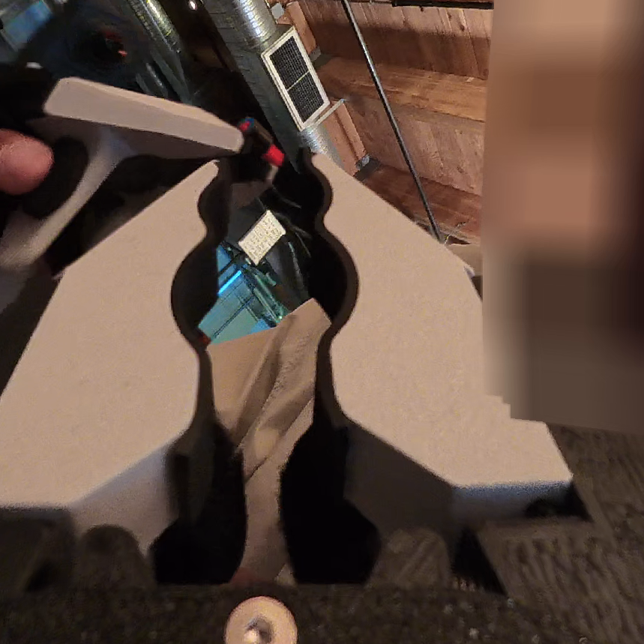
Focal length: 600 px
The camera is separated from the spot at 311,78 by 160.8 inches.
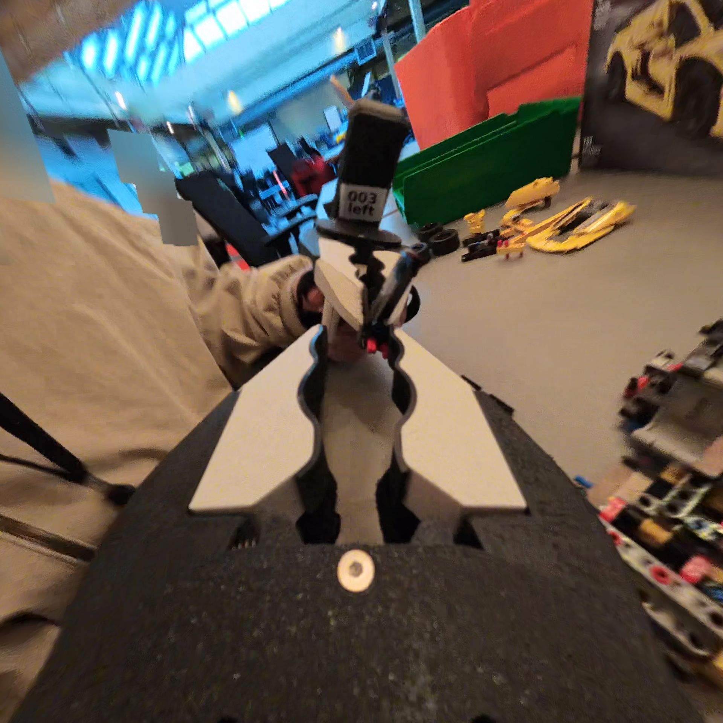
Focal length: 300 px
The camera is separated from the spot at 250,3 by 175.0 inches.
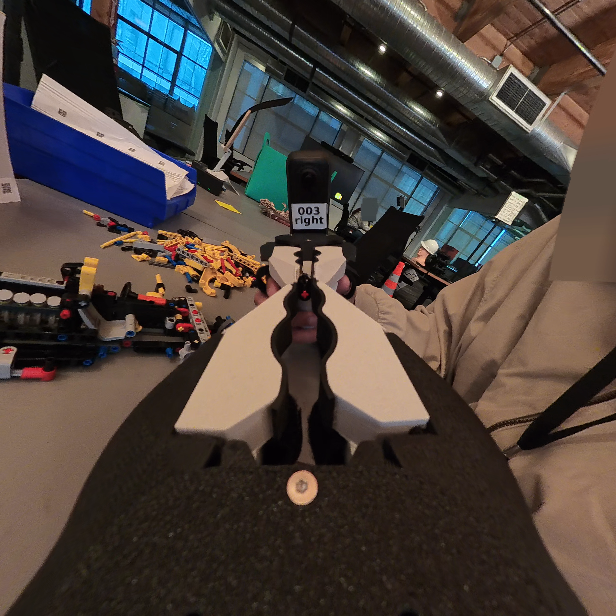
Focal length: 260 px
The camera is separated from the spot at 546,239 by 13.3 inches.
